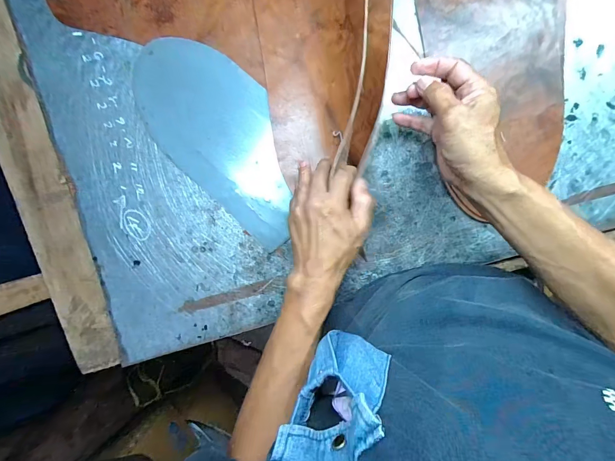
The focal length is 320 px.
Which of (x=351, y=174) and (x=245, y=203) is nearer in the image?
(x=351, y=174)

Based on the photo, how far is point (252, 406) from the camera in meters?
0.322

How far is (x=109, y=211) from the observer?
44.0 cm

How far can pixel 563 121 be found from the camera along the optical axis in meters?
0.397

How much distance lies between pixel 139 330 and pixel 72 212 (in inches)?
7.43

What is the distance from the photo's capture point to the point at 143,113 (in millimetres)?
432

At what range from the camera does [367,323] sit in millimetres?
302

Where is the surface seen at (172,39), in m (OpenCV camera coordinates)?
(-0.178, -0.250, 0.420)

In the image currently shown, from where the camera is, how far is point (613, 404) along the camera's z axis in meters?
0.184

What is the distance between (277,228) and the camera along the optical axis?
432 mm

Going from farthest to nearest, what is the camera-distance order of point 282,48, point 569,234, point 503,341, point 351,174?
point 282,48 → point 351,174 → point 569,234 → point 503,341

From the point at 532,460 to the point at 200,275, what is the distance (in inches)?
15.43

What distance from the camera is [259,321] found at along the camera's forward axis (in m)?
0.446

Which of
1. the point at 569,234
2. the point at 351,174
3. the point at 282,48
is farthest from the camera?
the point at 282,48

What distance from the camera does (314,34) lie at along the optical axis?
0.397 meters

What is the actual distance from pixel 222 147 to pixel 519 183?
346 mm

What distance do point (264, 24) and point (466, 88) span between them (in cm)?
26.4

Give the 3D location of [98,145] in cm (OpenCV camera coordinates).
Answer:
(-28.5, -11.6, 43.5)

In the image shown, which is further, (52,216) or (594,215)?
(52,216)

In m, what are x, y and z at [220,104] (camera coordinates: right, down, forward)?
(-0.117, -0.170, 0.430)

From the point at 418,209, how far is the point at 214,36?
351mm

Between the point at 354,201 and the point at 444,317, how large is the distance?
14.9 cm

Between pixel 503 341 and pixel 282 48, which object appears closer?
pixel 503 341
